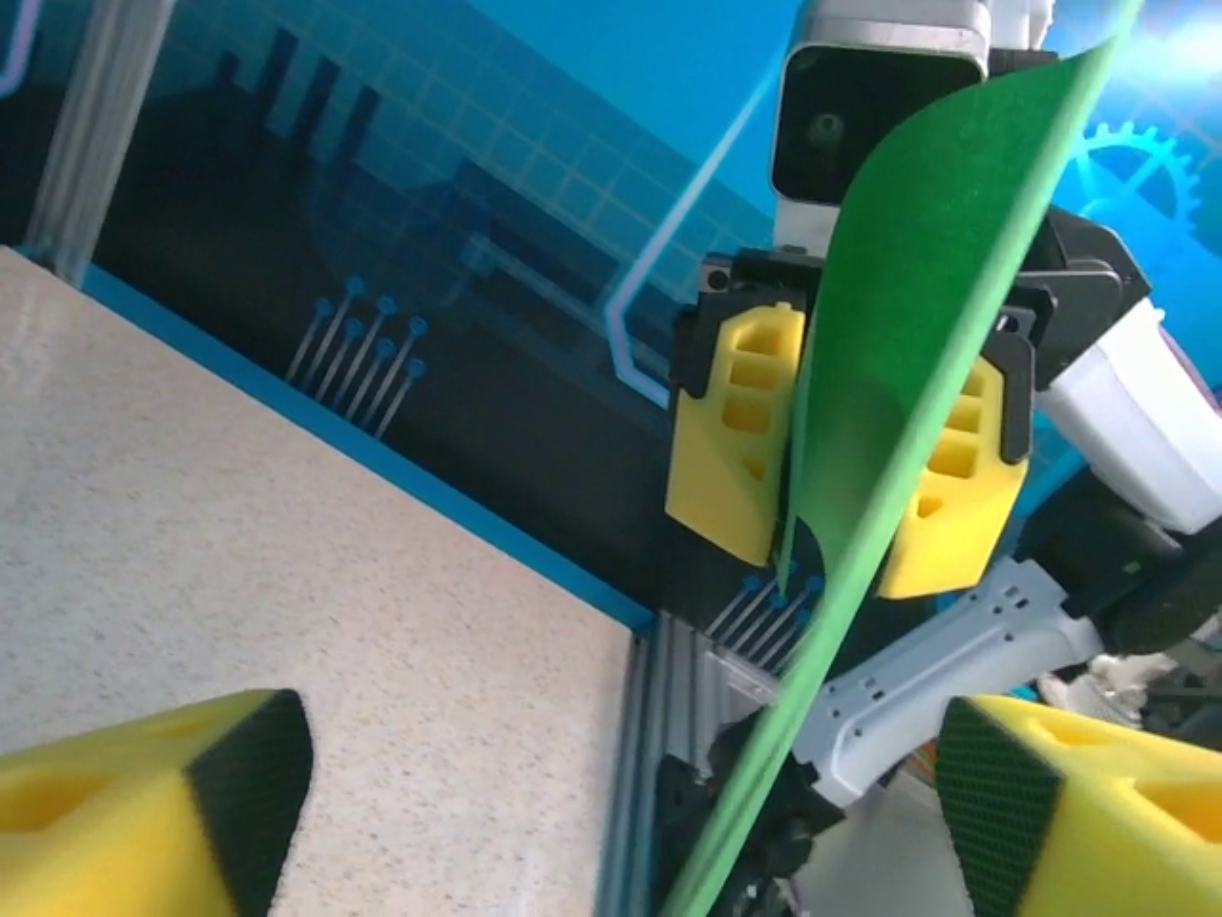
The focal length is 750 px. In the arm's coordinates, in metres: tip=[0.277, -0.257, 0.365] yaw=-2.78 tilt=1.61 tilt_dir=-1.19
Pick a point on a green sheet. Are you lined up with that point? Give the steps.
Green sheet: pixel (944, 209)
Where the gripper would land if lowered vertically: below the image
Error right in the image ≈ 0.005 m
Error up in the image ≈ 0.032 m
Image right, in the arm's axes = (cos(yaw), sin(yaw)) = (cos(-2.78), sin(-2.78)) = (-0.935, -0.354)
Image up, in the arm's axes = (-sin(yaw), cos(yaw)) = (0.354, -0.935)
Move = error right · image right + error up · image up = 0.005 · (-0.935, -0.354) + 0.032 · (0.354, -0.935) = (0.007, -0.032) m
New position = tip + move = (0.277, -0.257) + (0.007, -0.032) = (0.284, -0.289) m
Distance to move = √(0.007² + (-0.032)²) = 0.033 m
Lined up (within 0.02 m)? 0.033 ≥ 0.02, so no
